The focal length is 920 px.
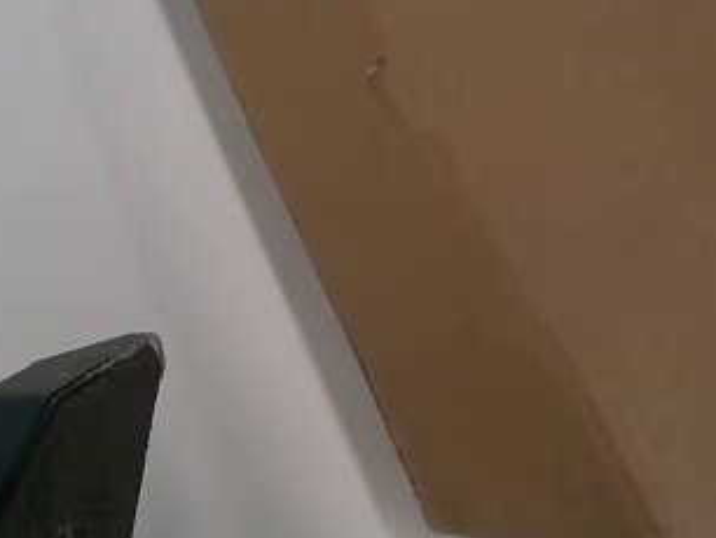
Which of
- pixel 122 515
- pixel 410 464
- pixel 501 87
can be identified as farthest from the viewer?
pixel 501 87

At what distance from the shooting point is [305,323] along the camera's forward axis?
0.17 m

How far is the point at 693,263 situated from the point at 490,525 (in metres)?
0.06

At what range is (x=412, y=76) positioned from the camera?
19.2 centimetres

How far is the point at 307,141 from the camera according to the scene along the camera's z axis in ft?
0.60

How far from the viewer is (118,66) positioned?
20.1cm

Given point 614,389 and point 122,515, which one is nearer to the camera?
point 122,515

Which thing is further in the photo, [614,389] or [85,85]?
[85,85]

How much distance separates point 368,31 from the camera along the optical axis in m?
0.20

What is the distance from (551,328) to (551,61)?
2.34 inches

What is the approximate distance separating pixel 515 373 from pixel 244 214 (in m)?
0.06

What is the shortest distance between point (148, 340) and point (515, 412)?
78 millimetres

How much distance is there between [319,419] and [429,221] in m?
0.04

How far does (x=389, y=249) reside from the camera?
0.17 metres

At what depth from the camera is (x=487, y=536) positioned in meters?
0.15

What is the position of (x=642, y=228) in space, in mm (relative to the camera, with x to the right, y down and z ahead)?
(53, -8, 169)

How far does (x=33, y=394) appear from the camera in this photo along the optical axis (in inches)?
2.95

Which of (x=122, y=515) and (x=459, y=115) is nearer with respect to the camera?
(x=122, y=515)

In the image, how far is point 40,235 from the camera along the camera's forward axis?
0.604 ft

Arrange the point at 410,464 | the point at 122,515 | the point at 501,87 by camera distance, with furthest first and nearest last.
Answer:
1. the point at 501,87
2. the point at 410,464
3. the point at 122,515

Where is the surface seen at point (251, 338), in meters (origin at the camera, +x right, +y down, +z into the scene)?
(-0.019, 0.013, 0.170)

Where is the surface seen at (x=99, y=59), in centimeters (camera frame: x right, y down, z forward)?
(-5.6, -4.5, 20.2)

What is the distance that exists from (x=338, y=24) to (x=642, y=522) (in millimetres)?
118
